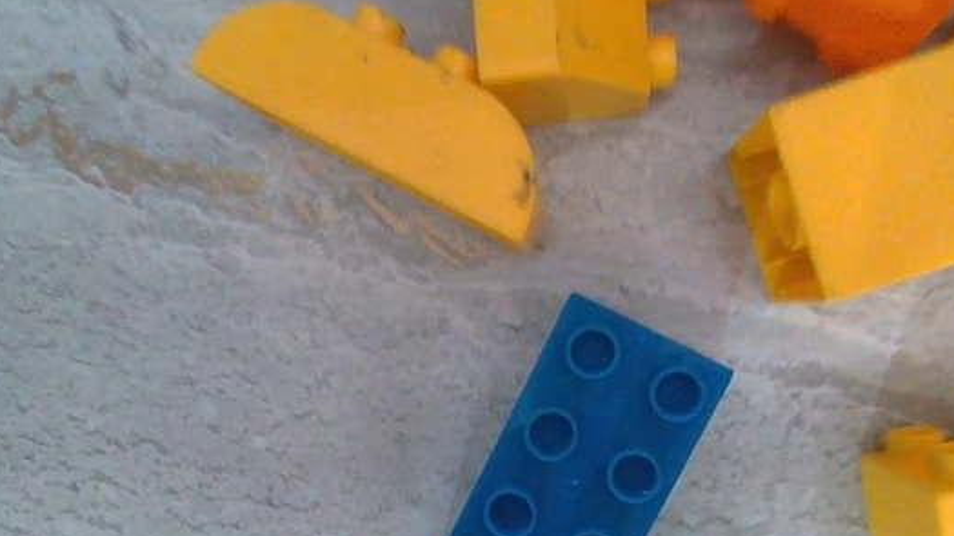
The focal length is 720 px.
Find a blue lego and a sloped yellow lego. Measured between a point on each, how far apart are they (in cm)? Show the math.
Blue lego: pixel (578, 482), depth: about 12.7 cm
Sloped yellow lego: pixel (380, 113), depth: about 11.5 cm
Difference across the image: about 7.0 cm
Depth difference = 12.7 - 11.5 = 1.2 cm
Total distance = sqrt(difference across the image^2 + depth difference^2) = sqrt(7.0^2 + 1.2^2) = 7.1 cm
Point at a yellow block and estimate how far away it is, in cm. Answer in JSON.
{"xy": [558, 13], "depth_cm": 11.1}
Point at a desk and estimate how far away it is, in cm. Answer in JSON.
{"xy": [175, 378], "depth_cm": 15.6}
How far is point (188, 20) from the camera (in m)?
0.150
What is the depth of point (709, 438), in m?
0.143
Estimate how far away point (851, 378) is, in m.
0.139
